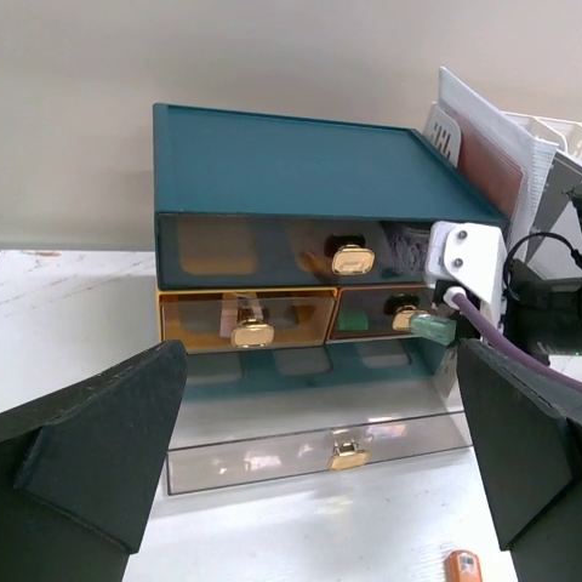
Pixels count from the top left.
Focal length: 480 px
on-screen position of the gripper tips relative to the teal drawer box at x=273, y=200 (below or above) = below
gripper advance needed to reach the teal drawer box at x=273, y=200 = 233 millimetres
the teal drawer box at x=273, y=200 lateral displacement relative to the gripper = 47 millimetres left
